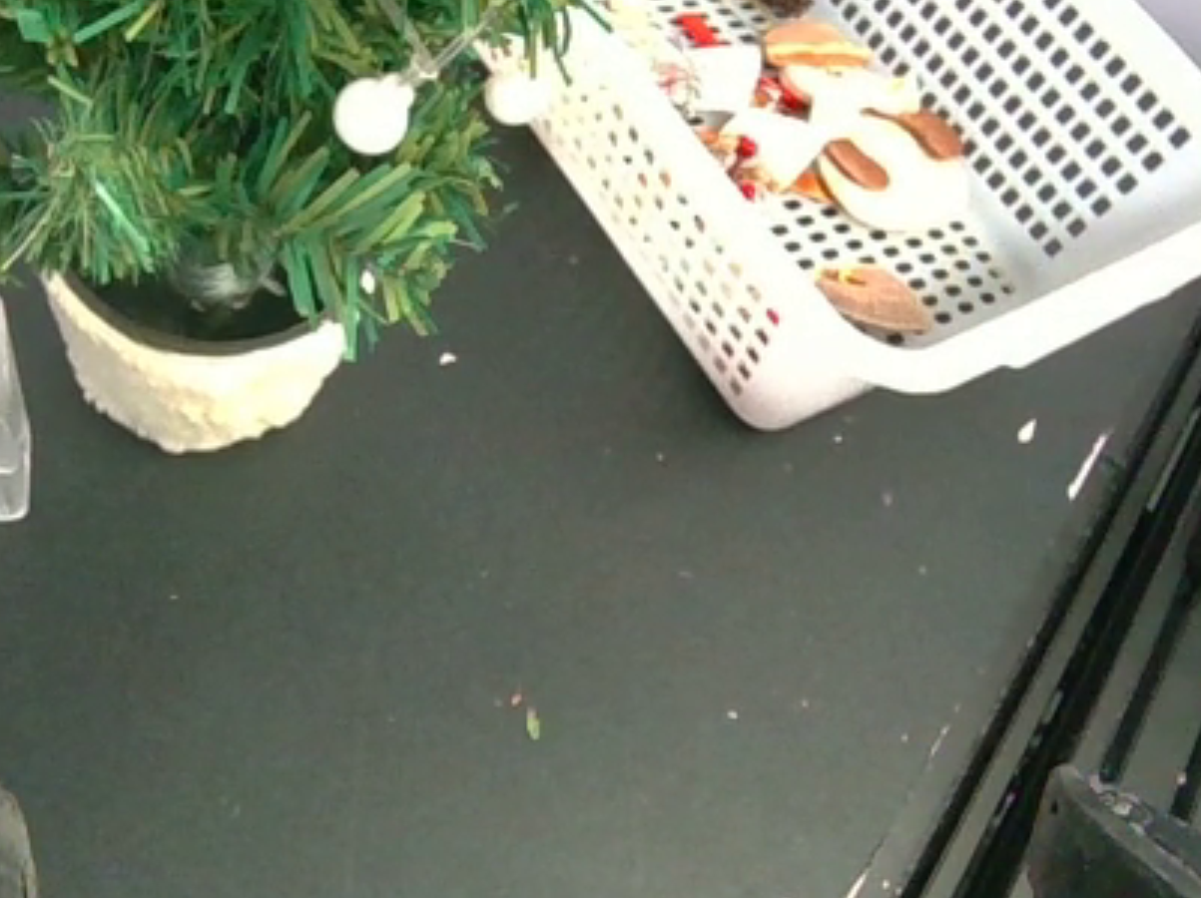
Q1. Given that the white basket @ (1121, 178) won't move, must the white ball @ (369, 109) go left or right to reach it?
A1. right

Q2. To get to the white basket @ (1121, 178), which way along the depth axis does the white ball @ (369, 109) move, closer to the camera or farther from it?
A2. farther

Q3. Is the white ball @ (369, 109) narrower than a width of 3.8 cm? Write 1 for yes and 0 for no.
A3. 1

